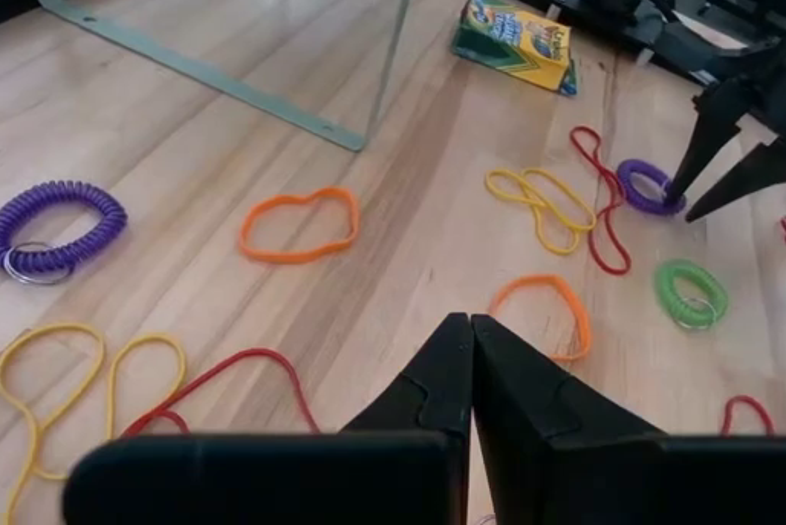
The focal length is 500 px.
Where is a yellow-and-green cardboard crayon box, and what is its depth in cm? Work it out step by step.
Position in the image: (514, 35)
Opposite edges: (459, 19), (569, 62)
Size in the image = √((569 − 459)² + (62 − 19)²) = 118 px
Actual size ≈ 10.1 cm
Distance from the camera = focal length × actual size ÷ size in the image = 500 × 10.1 ÷ 118 = 42.8 cm
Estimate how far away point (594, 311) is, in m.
0.292
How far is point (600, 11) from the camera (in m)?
0.512
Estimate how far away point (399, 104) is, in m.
0.359
